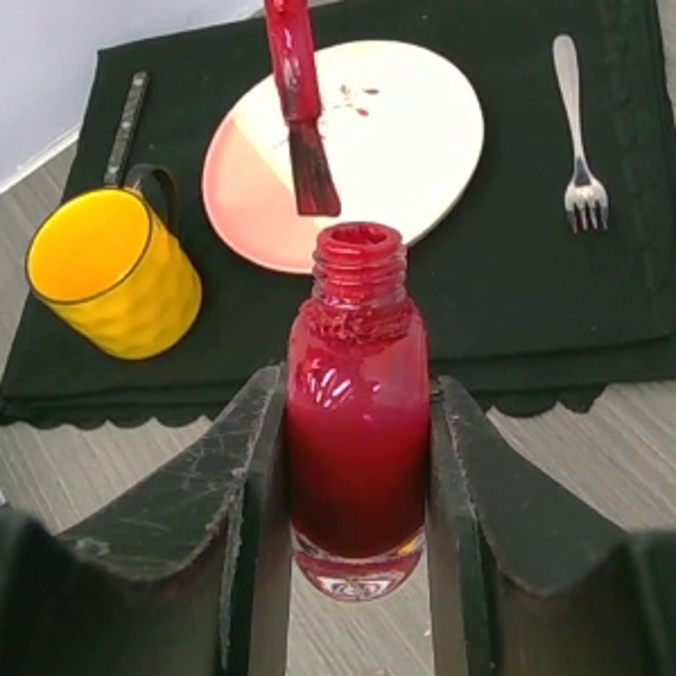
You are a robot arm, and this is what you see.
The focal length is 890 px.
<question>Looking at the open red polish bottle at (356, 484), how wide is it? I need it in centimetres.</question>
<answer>2.0</answer>
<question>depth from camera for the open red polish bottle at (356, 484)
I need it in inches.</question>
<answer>4.8</answer>
